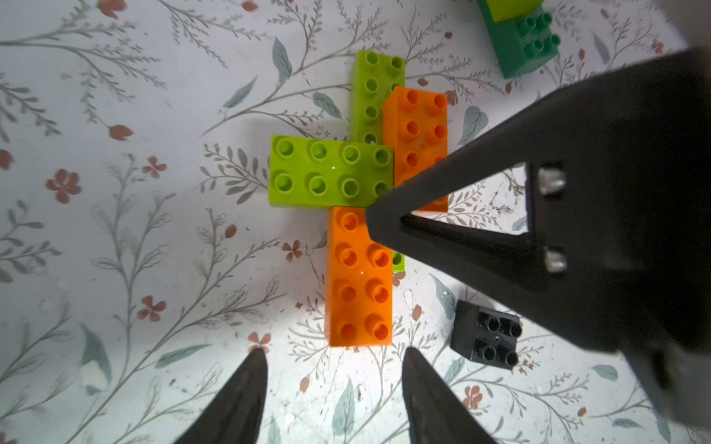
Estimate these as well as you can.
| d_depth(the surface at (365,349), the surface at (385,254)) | 0.030 m |
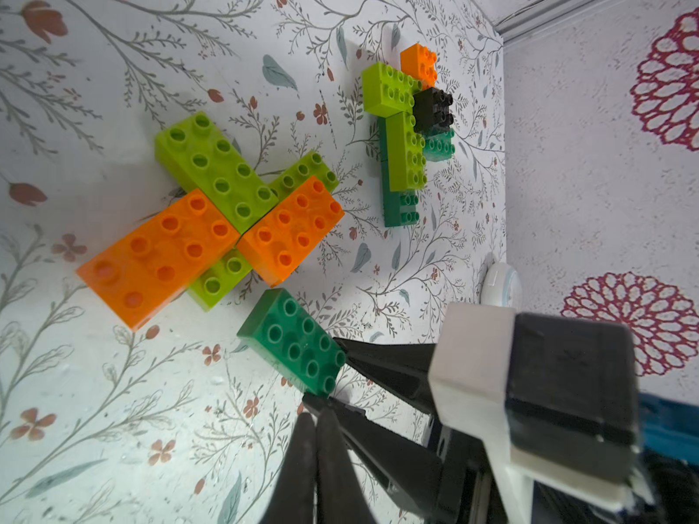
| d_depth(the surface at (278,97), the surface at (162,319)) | 0.054 m |
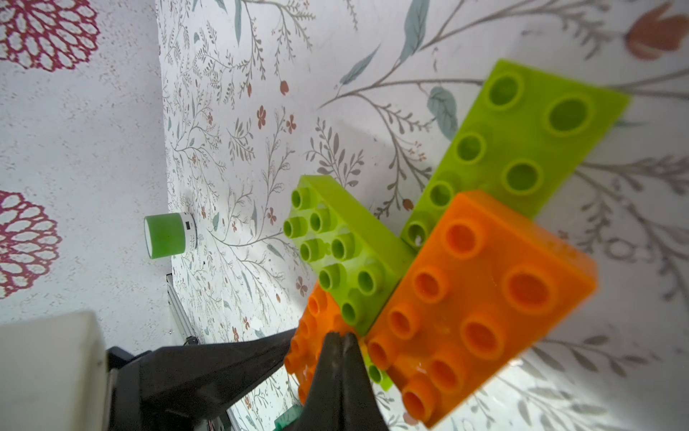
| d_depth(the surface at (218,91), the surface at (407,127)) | 0.154 m |
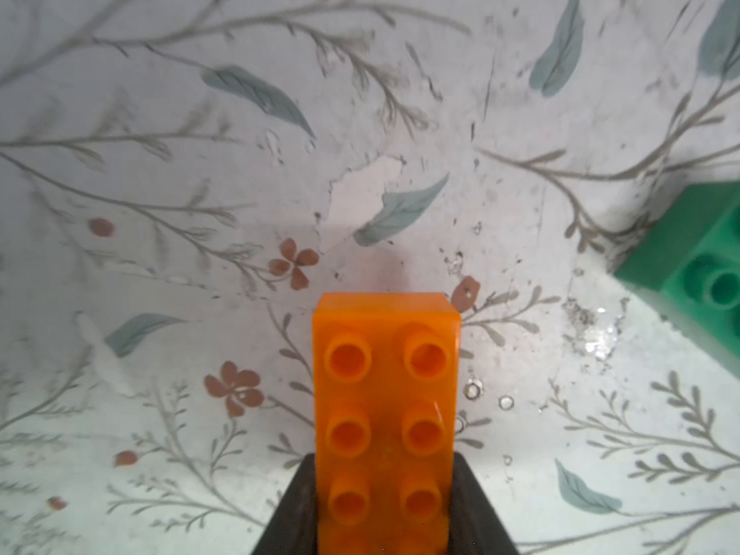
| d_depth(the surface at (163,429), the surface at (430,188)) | 0.024 m |
